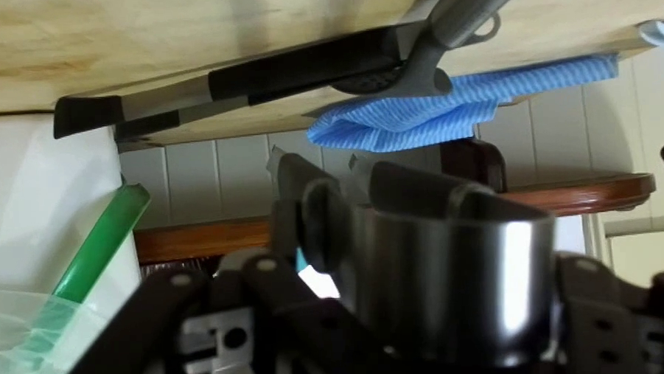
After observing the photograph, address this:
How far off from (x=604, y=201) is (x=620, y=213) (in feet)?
0.60

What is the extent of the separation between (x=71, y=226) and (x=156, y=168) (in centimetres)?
41.9

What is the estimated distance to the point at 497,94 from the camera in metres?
0.51

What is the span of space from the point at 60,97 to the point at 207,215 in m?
0.46

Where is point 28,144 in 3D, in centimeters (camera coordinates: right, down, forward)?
(-24.4, -3.4, 41.5)

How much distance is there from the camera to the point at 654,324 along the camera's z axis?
12.0cm

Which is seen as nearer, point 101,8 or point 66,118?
point 101,8

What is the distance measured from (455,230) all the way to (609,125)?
0.92m

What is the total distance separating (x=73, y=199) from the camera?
433 millimetres

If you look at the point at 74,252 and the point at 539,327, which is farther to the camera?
the point at 74,252

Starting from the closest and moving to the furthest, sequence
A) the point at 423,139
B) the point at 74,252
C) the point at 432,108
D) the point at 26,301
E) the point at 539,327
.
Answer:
the point at 539,327 → the point at 26,301 → the point at 74,252 → the point at 432,108 → the point at 423,139

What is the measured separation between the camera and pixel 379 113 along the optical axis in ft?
1.84

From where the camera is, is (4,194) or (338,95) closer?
(4,194)

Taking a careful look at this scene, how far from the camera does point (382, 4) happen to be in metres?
0.28

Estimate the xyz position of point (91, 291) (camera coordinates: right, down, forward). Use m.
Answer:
(-0.184, 0.080, 0.402)

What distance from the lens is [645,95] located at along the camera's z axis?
3.005ft

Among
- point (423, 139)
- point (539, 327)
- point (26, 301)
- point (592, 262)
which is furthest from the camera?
point (423, 139)

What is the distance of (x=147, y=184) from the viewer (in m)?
0.84

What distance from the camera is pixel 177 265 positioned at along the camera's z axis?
0.69 metres

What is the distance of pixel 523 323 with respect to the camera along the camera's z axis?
103 millimetres

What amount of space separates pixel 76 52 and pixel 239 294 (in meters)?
0.23

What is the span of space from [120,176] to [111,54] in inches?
8.02

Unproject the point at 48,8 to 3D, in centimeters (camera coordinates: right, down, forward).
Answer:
(-12.1, -7.6, 21.9)
